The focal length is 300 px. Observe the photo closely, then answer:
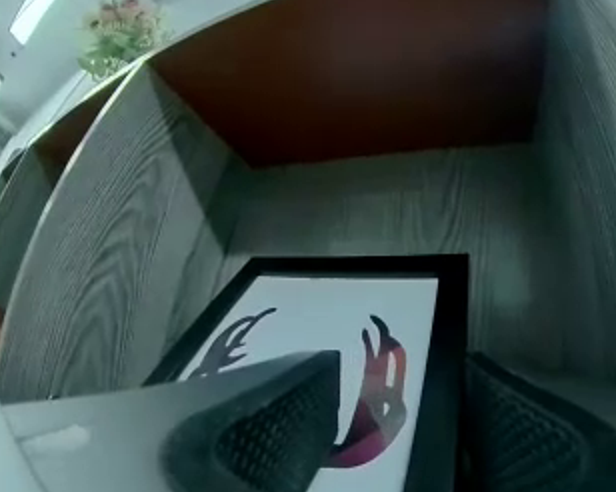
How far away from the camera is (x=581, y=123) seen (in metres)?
0.08

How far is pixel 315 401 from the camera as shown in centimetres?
9.2

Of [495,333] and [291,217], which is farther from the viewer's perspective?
[291,217]

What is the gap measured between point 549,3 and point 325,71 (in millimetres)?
122

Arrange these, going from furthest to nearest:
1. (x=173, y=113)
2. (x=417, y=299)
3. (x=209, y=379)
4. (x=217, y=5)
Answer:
(x=217, y=5)
(x=173, y=113)
(x=417, y=299)
(x=209, y=379)

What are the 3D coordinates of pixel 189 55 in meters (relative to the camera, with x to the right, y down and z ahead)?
(-0.080, -0.114, 0.169)

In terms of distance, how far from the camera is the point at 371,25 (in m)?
0.12

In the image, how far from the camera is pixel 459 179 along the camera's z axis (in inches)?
6.98

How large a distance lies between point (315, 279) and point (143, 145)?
5.68 inches

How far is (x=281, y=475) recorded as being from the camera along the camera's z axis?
0.08 m

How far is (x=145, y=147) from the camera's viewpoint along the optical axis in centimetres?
19.4

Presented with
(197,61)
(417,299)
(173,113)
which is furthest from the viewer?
(173,113)

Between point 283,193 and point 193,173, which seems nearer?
point 193,173

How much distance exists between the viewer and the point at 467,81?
133 millimetres

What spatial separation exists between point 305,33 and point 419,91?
7.1 centimetres

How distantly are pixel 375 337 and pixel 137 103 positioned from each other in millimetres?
200

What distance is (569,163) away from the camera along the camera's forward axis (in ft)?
0.32

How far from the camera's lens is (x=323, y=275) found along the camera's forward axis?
15.4 cm

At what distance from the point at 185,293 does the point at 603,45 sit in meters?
0.26

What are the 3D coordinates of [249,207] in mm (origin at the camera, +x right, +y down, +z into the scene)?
(-51, -33, 267)

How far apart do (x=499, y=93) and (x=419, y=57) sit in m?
0.05

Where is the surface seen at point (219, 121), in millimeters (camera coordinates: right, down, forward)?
(-71, -93, 225)

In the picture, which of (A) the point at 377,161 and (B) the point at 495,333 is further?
(A) the point at 377,161
